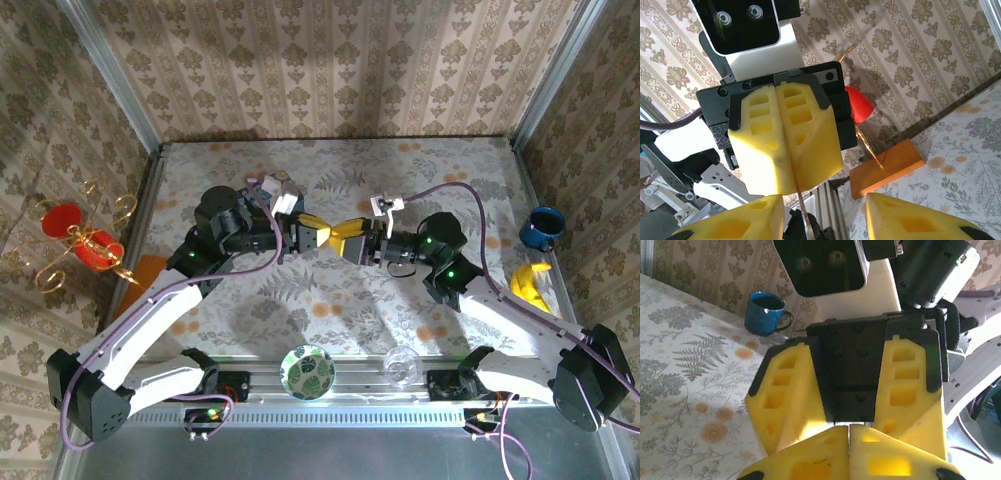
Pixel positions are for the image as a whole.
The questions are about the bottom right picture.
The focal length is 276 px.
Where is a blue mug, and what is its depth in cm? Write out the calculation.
Position in the image: (764, 313)
Edge pixels: (765, 335), (774, 294)
Span in the image = sqrt((774 - 765)**2 + (335 - 294)**2) = 42 px
Physical span ~ 11.0 cm
Depth = focal length * physical span / span in the image = 276 * 11.0 / 42 = 72.3 cm
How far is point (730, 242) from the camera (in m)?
0.71
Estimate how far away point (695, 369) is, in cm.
53.7
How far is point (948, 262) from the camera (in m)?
0.21
